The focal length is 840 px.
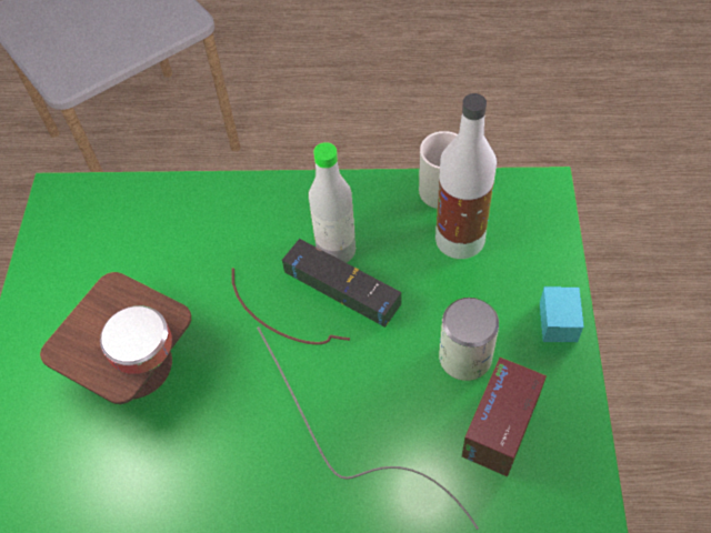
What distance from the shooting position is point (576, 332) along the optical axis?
3.835 feet

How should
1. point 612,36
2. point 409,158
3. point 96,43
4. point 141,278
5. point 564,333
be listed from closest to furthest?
point 564,333 → point 141,278 → point 96,43 → point 409,158 → point 612,36

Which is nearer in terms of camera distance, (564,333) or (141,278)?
(564,333)

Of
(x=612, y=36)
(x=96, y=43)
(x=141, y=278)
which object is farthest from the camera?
(x=612, y=36)

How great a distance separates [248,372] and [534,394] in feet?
1.305

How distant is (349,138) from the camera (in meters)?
2.422

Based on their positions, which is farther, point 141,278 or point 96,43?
point 96,43

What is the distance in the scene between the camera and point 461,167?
1.110 metres

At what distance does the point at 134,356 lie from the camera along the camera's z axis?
1065 mm

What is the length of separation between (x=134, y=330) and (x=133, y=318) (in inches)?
0.72

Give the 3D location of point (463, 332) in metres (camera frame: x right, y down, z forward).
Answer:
(0.140, 0.085, 1.086)

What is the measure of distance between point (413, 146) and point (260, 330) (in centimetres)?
128.7

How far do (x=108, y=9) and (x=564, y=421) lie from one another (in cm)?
154.0

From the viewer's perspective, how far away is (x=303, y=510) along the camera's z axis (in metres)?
1.084

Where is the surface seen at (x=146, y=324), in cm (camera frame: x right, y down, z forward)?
(-26.8, 7.5, 108.9)

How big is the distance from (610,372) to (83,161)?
60.76 inches

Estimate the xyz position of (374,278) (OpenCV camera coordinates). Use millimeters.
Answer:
(28, 17, 1222)

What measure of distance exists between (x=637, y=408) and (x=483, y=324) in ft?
3.328

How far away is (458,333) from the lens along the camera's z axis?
3.562 feet

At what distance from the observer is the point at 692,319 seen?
81.12 inches

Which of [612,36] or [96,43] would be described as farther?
[612,36]

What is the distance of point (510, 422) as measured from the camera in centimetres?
105.7

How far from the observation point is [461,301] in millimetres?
1111
